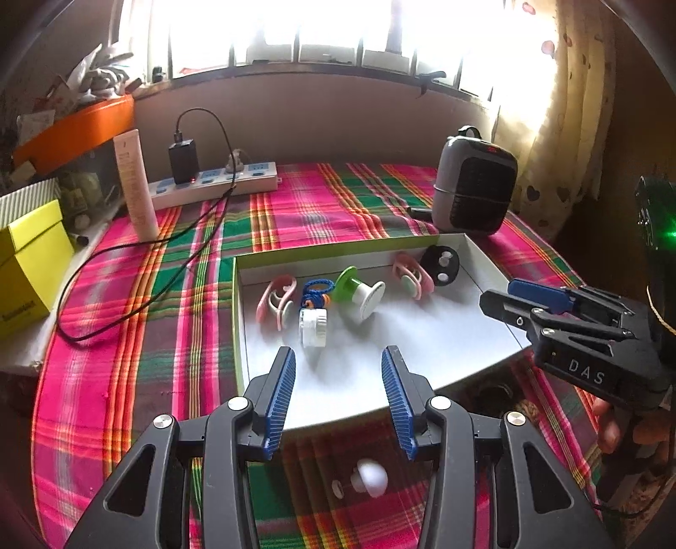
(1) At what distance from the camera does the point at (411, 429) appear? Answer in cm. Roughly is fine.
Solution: The point at (411, 429) sits about 7 centimetres away.
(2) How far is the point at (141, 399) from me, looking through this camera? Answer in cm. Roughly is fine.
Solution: Maybe 14 centimetres.
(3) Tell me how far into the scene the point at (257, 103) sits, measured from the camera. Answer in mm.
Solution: 426 millimetres or so.
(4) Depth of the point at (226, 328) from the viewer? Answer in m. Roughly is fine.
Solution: Approximately 0.20 metres.
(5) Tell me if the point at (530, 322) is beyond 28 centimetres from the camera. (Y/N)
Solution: N.
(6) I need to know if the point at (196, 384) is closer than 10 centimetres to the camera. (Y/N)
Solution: N.
